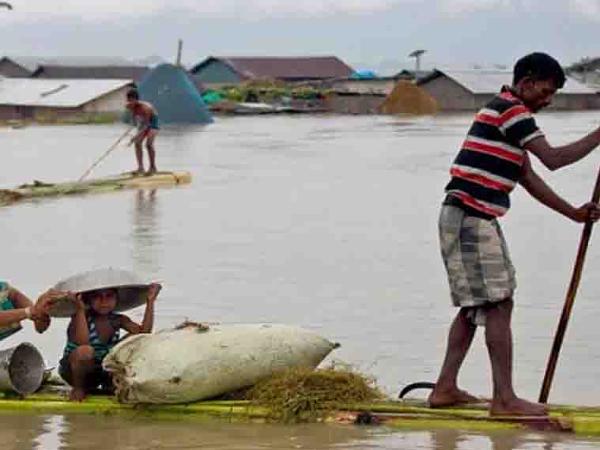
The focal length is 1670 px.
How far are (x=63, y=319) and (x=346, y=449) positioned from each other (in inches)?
136

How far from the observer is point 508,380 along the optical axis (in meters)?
5.46

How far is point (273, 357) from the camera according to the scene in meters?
5.78

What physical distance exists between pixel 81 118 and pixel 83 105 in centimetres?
85

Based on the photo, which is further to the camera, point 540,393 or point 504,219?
point 504,219

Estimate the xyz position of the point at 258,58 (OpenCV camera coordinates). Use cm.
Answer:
(-166, -660, 6620)

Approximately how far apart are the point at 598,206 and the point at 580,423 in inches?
28.3

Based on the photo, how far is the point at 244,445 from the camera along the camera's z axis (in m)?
5.40

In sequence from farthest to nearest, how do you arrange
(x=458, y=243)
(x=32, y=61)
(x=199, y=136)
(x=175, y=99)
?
1. (x=32, y=61)
2. (x=175, y=99)
3. (x=199, y=136)
4. (x=458, y=243)

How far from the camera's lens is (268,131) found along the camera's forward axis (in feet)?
121

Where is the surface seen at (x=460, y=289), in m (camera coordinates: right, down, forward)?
(0.52, 0.21, 5.41)

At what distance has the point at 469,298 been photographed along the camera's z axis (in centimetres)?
540

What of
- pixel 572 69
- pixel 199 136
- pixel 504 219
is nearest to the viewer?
pixel 504 219

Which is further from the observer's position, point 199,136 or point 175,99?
point 175,99

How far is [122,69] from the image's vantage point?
60856 millimetres

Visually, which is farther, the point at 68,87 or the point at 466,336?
the point at 68,87

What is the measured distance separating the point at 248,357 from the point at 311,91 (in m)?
47.4

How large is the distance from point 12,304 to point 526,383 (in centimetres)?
221

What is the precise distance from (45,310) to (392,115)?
43.5 meters

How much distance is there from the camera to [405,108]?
1965 inches

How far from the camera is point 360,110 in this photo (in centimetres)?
5153

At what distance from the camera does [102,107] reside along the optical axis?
46.5 meters

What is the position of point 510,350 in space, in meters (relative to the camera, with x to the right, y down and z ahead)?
(0.68, 0.41, 5.45)
